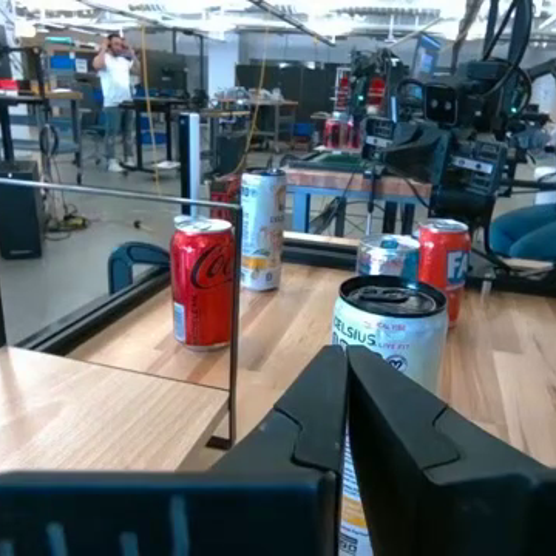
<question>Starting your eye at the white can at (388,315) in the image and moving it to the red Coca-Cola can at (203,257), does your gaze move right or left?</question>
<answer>Left</answer>
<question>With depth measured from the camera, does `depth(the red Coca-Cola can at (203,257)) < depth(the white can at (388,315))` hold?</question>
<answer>No</answer>
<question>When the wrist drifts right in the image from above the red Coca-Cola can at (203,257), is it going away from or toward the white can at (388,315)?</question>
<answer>Toward</answer>
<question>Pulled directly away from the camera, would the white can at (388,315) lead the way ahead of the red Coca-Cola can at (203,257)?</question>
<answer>No</answer>
